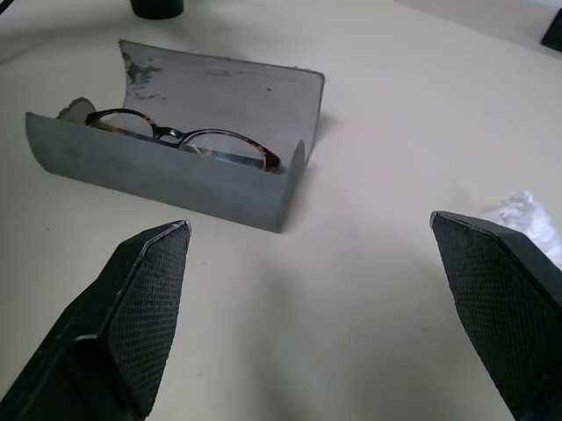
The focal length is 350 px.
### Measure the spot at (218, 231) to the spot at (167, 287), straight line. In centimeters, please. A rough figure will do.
11

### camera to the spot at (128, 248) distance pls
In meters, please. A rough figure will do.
0.07

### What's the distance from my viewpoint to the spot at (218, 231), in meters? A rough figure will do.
0.20

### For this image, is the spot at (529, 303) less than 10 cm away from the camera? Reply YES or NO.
YES

